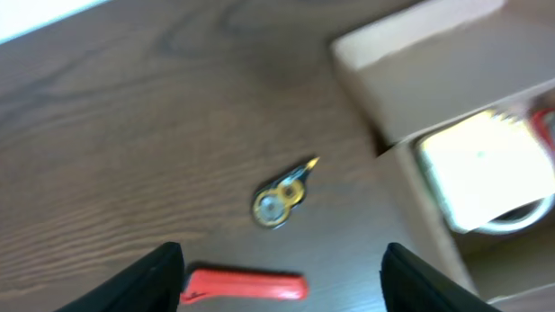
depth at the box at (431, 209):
223 millimeters
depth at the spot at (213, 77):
373 millimeters
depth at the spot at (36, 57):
417 millimeters
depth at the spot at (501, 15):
314 millimeters
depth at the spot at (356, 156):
335 millimeters
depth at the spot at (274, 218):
329 millimeters
